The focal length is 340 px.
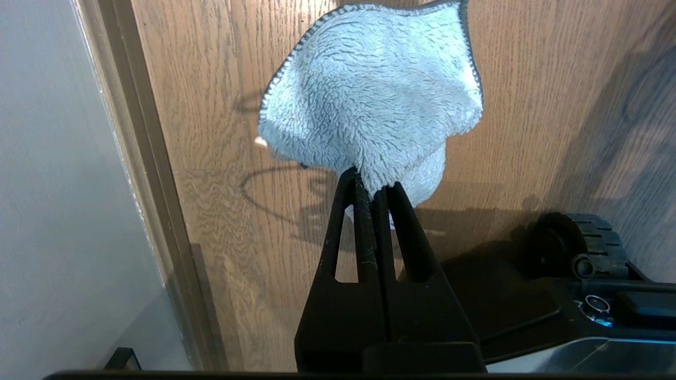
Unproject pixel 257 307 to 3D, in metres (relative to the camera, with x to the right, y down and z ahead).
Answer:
(-0.160, 0.218, 0.673)

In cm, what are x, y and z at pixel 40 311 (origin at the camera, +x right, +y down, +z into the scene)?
(-28.2, 10.9, 32.1)

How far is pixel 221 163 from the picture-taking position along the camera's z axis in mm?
507

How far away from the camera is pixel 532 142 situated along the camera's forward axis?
482 mm

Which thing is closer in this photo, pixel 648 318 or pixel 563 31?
pixel 648 318

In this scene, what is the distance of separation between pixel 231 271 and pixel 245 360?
275mm

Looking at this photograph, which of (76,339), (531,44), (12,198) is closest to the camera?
(12,198)

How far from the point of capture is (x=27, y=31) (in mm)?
288

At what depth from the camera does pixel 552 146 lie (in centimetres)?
48.4

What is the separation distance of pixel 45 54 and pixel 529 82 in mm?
525

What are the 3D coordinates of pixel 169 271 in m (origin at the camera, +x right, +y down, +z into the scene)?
(-0.268, 0.118, 0.539)

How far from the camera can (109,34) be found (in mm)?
366

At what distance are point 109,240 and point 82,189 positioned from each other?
0.253ft

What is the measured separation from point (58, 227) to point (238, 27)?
0.951 ft

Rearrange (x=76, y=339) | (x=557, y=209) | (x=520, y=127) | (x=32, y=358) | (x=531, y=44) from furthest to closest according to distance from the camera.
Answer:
(x=557, y=209) → (x=520, y=127) → (x=531, y=44) → (x=76, y=339) → (x=32, y=358)

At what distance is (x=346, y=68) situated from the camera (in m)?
0.13

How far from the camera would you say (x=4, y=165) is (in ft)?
0.91

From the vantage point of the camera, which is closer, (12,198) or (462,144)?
(12,198)

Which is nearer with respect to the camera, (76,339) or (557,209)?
(76,339)

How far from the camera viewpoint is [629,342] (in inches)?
12.87

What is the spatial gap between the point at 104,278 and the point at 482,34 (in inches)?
21.22

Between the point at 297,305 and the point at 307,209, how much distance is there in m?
0.23

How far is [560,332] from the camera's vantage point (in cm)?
33.6
